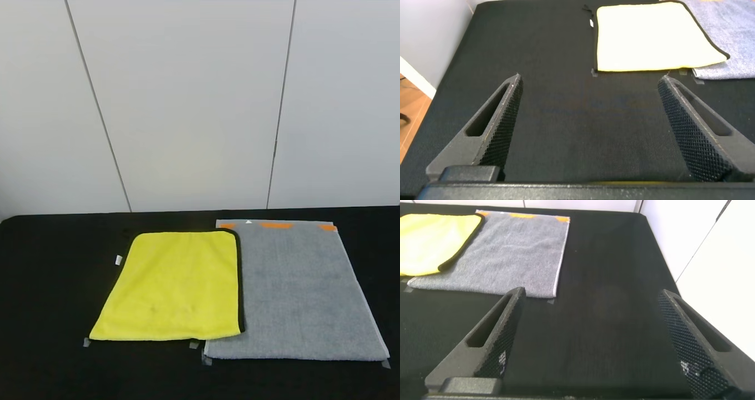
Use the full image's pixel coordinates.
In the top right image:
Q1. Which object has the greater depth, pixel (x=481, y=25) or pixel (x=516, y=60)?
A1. Pixel (x=481, y=25).

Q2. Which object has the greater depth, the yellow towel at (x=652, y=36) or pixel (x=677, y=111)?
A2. The yellow towel at (x=652, y=36).

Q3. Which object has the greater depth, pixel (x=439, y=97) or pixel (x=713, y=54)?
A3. Pixel (x=713, y=54).

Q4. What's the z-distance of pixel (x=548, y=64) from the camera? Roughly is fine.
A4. Approximately 44 cm.

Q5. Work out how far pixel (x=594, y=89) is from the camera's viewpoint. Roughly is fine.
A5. Approximately 39 cm.

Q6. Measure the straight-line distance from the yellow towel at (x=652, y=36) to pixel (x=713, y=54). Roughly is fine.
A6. Approximately 16 cm.

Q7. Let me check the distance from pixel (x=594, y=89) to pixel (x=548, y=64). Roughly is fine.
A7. Approximately 13 cm.

